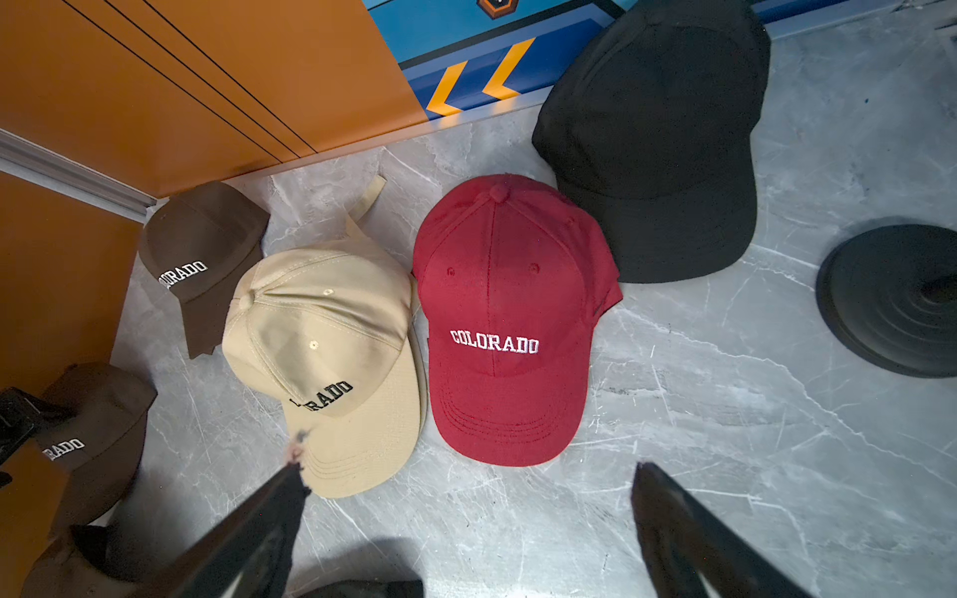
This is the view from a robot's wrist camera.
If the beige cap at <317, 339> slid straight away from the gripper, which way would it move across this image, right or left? left
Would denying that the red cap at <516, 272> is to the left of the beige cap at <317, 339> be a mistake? no
